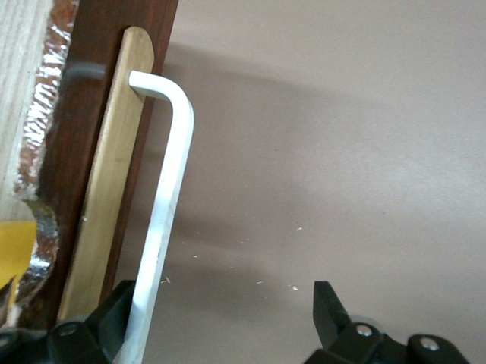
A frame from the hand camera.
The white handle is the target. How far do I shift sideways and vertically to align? 34 mm left, 110 mm up
